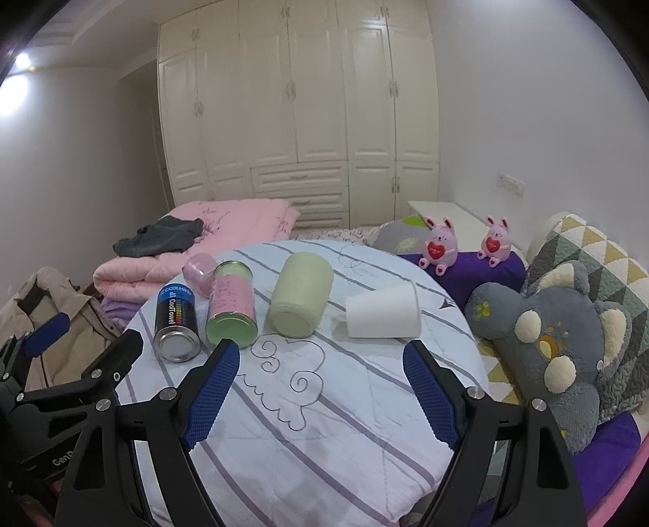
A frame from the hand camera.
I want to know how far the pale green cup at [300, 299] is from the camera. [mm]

300 millimetres

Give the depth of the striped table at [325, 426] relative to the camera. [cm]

21.0 centimetres

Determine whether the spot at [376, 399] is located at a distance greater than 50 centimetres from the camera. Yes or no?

No

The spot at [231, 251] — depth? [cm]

54.5 centimetres

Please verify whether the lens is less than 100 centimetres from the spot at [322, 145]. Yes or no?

No

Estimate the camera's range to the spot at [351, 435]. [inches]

7.9 inches

